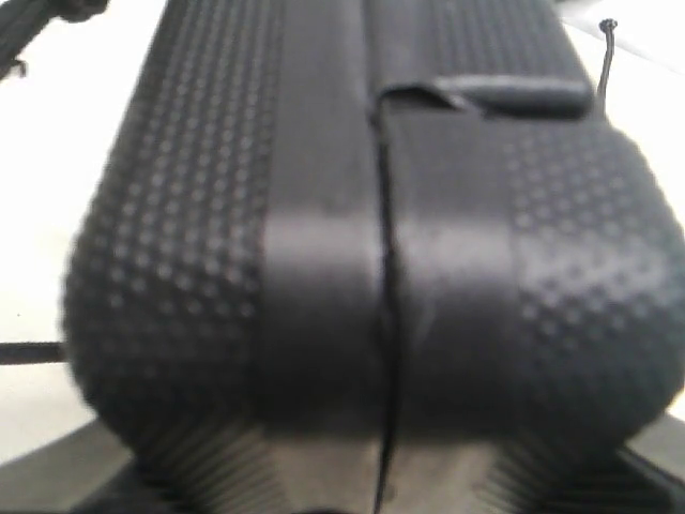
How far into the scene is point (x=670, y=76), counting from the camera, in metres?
Looks like 0.537 m.
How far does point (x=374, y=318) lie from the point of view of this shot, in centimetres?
The camera is 4.3 cm from point (x=374, y=318).
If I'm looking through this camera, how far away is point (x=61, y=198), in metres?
Somewhere near 0.308 m.
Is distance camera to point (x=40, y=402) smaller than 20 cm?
Nope
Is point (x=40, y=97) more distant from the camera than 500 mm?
Nope
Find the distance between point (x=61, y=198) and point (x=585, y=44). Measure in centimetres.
Estimated: 50.1 cm.
